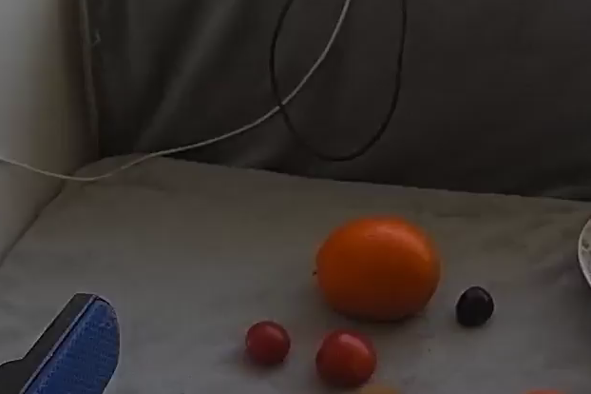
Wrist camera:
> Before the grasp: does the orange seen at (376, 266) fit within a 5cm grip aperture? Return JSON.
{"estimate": false}
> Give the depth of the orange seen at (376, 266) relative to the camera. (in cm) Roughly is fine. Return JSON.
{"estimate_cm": 34}
